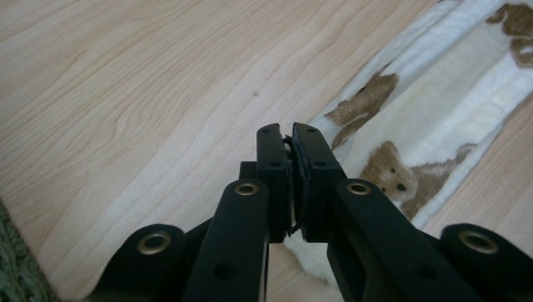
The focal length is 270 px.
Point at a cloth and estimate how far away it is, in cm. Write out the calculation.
Pixel: (410, 123)
Edge pixels: (391, 42), (493, 138)
Span in pixels = sqrt((493 - 391)^2 + (138 - 42)^2) = 140 px
Actual span ≈ 9.0 cm
Distance = focal length * actual span / span in pixels = 270 * 9.0 / 140 = 17.4 cm
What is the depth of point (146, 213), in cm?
15.6
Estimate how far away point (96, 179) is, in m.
0.17
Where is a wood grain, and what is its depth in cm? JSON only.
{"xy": [145, 83], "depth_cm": 19.1}
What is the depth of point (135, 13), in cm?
21.9
